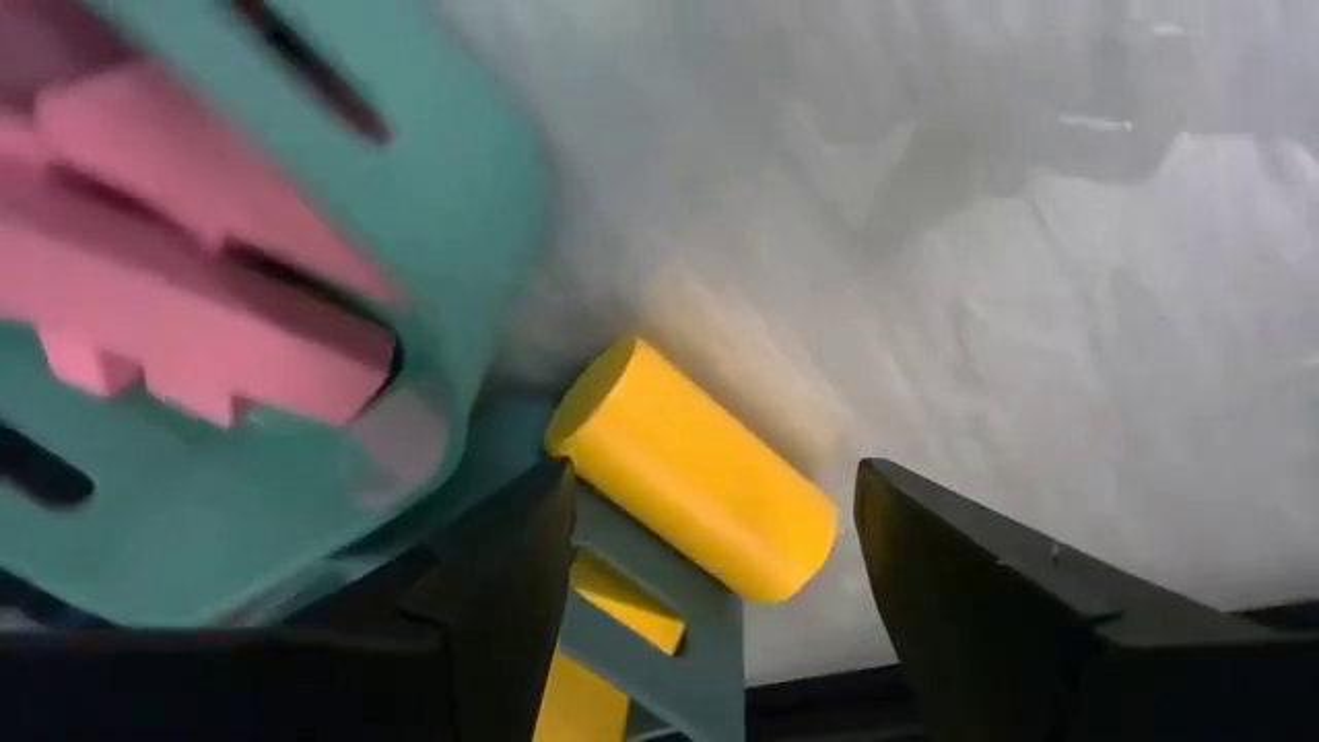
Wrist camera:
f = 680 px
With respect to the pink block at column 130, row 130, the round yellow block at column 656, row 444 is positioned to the right in the frame.
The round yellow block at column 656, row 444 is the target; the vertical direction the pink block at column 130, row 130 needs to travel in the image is down.
